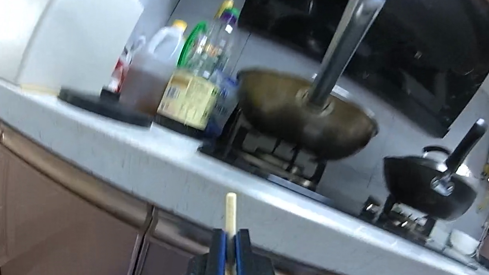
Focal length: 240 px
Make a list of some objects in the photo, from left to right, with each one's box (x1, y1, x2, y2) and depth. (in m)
1. white plastic jug: [145, 20, 187, 65]; 0.481 m
2. gas stove: [199, 113, 468, 265]; 0.487 m

